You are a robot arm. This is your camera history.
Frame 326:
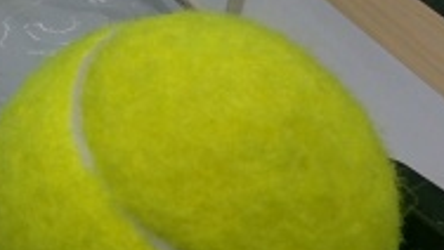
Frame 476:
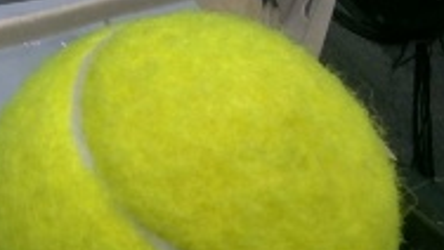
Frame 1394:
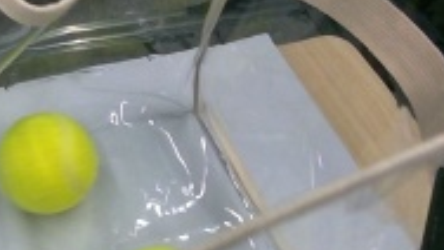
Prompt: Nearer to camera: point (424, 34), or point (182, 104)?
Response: point (424, 34)

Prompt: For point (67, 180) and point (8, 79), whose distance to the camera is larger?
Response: point (8, 79)

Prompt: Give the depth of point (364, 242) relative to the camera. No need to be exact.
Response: 39 centimetres

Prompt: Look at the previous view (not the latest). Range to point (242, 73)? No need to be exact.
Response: 7 centimetres

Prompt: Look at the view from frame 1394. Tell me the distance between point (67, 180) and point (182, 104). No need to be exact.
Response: 13 centimetres

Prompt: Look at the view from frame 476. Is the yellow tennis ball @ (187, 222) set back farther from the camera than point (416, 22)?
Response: nope

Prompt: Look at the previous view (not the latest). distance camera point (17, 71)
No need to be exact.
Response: 40 centimetres

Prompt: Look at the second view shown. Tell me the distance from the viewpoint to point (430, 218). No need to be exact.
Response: 8 centimetres

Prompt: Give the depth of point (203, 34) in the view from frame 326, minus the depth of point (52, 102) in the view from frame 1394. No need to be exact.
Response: -32 centimetres

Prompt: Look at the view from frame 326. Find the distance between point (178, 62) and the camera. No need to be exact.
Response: 7 centimetres

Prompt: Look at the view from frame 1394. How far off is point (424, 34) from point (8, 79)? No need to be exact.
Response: 29 centimetres

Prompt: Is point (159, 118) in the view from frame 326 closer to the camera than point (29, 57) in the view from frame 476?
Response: yep

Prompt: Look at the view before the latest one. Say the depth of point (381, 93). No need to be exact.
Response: 153 centimetres

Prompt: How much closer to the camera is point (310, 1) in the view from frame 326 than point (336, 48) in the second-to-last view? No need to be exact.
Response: 120 centimetres

